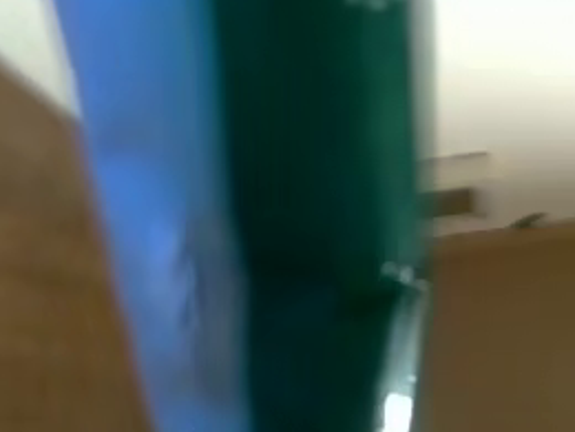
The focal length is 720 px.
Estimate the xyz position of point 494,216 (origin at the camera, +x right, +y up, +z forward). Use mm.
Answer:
(198, 0, 676)

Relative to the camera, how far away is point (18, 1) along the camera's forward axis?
0.33 m

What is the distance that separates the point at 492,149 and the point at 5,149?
330 millimetres

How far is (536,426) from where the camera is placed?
27.03 inches

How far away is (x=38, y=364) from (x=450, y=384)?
0.44 m

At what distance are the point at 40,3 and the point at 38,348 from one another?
176mm

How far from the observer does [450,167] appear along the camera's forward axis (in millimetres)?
547

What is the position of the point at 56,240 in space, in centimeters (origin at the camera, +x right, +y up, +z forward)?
(-13.1, -1.3, 41.6)

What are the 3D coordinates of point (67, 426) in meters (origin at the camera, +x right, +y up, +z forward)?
(-0.119, -0.114, 0.402)

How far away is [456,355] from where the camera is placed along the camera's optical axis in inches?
28.06

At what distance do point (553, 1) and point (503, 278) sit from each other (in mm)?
422

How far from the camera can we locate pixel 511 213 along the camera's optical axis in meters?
0.67

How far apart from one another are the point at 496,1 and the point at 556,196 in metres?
0.33

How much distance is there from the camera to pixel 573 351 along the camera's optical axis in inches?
27.45

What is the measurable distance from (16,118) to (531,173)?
395 mm

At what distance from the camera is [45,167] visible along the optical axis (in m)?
0.41

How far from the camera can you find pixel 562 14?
0.36 meters

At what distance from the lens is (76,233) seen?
0.44 metres
